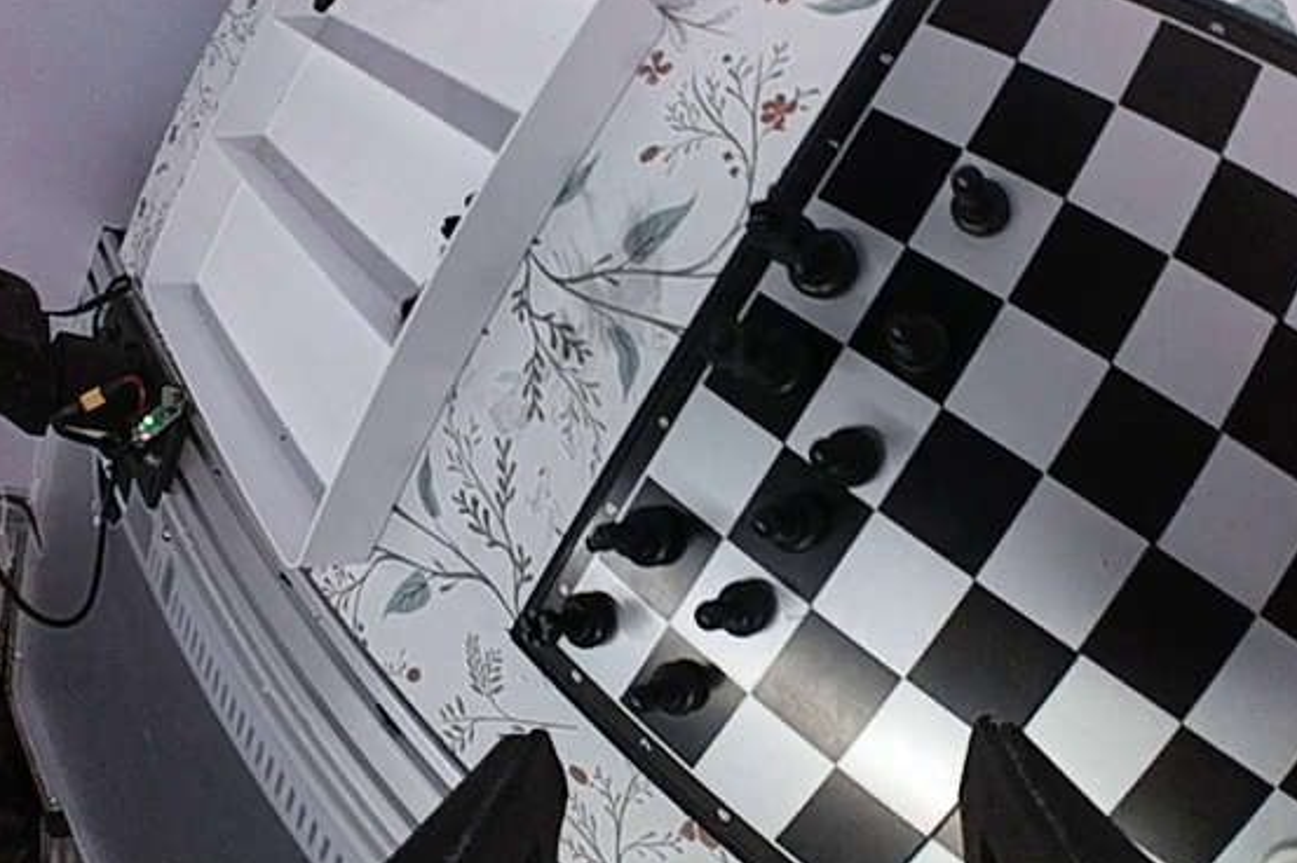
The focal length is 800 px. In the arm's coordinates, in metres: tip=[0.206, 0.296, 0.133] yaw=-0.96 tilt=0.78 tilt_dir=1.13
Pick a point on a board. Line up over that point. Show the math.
Board: at (1213, 390)
Spot straight below the gripper: (946, 651)
Offset right in the picture ≈ 0.071 m
Offset up in the picture ≈ 0.059 m
Picture right, in the arm's axes = (cos(yaw), sin(yaw)) = (cos(-0.96), sin(-0.96)) = (0.574, -0.819)
Picture up, in the arm's axes = (-sin(yaw), cos(yaw)) = (0.819, 0.574)
Move = offset right × picture right + offset up × picture up = 0.071 × (0.574, -0.819) + 0.059 × (0.819, 0.574) = (0.089, -0.024) m
Goal = tip + move = (0.206, 0.296) + (0.089, -0.024) = (0.295, 0.272) m
Length of the move = √(0.089² + (-0.024)²) = 0.092 m
Already lined up (within 0.02 m)? 0.092 ≥ 0.02, so no
